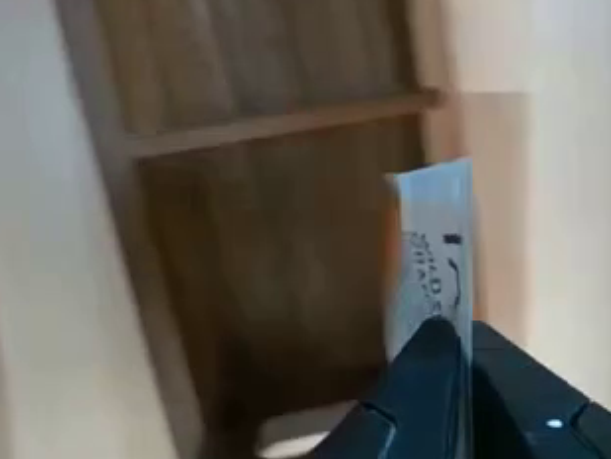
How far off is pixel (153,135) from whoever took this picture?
19.1 cm
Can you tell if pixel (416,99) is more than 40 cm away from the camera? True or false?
false
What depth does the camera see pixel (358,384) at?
20.4 cm
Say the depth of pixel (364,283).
19.9 cm
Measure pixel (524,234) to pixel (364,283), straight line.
5.3 cm
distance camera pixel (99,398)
20.6 cm
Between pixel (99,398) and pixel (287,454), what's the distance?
7.1 cm
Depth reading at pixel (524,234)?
19.6 cm
